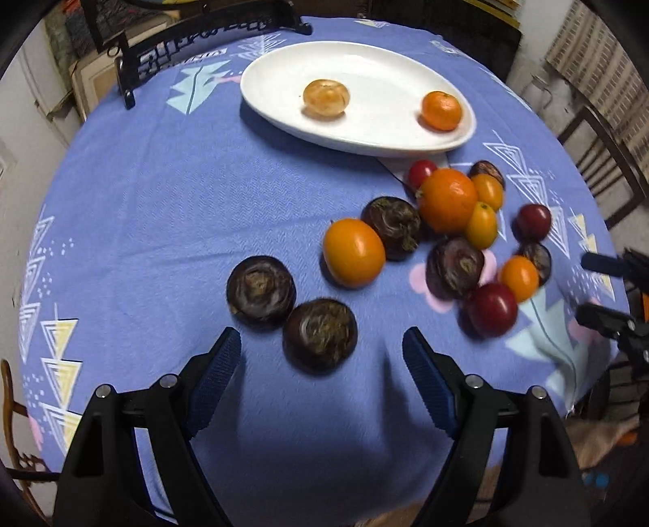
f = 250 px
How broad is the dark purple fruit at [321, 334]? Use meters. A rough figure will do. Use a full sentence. Side to side, the width of the dark purple fruit at [321, 334] is about 0.04 m.
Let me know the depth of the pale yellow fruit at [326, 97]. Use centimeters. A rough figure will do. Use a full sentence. Looking through the camera, the pale yellow fruit at [326, 97] is about 18 cm away.
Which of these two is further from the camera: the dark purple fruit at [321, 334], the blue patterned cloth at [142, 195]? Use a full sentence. Of the dark purple fruit at [321, 334] and the blue patterned cloth at [142, 195], the more distant from the viewpoint is the blue patterned cloth.
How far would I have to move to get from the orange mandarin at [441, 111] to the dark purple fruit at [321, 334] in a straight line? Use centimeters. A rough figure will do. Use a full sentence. The dark purple fruit at [321, 334] lies at a distance from the orange mandarin at [441, 111] of about 23 cm.
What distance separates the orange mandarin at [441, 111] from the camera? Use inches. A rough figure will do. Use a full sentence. From the lens, the orange mandarin at [441, 111] is about 7 in away.
